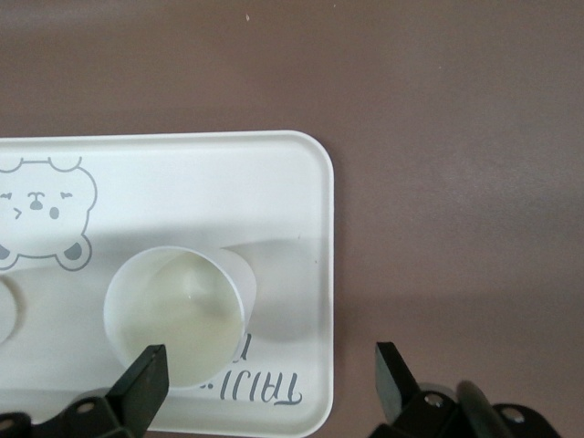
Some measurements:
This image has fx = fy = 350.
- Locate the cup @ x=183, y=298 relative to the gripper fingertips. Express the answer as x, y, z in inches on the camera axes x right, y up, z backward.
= -2.9, 0.0, -4.1
